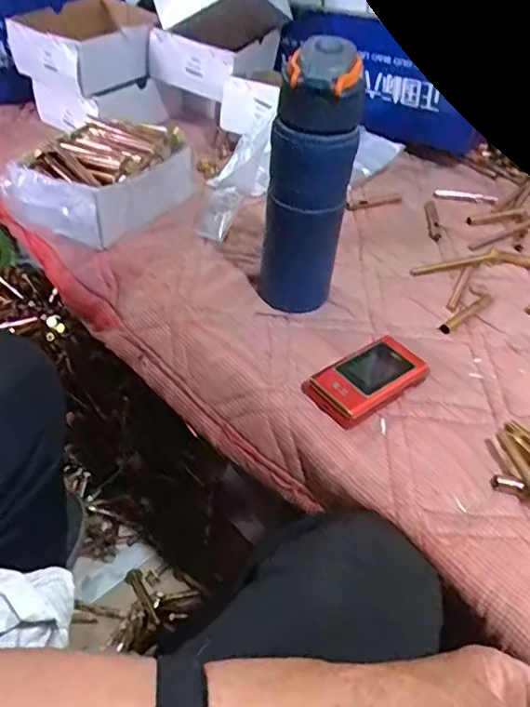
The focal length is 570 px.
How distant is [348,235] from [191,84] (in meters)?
0.398

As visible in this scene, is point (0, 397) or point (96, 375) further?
point (96, 375)

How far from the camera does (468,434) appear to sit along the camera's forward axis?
47.5 cm

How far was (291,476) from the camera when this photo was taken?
0.490 metres

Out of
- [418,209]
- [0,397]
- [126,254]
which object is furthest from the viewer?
[418,209]

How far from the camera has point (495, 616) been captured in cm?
36.9

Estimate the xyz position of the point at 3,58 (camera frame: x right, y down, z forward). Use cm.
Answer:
(-48.5, -54.7, 104.8)

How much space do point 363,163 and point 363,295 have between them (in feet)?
0.862

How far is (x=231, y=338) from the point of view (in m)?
0.541

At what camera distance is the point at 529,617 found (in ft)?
1.187

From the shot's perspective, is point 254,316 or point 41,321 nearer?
point 254,316

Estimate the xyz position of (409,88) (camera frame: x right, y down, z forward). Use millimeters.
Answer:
(217, -396, 848)

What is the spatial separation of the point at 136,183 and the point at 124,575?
574 mm

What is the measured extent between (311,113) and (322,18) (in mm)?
543

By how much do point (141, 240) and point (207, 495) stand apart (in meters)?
0.478

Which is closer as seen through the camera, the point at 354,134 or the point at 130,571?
the point at 354,134

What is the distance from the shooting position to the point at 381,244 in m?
0.704

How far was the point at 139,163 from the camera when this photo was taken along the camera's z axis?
0.661m

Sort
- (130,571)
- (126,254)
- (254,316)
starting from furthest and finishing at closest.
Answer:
(130,571) → (126,254) → (254,316)

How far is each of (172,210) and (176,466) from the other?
45.2cm

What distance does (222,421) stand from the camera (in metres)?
0.528

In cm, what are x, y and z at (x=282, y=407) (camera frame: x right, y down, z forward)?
(1.5, 4.7, 48.9)

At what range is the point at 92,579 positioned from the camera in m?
0.847
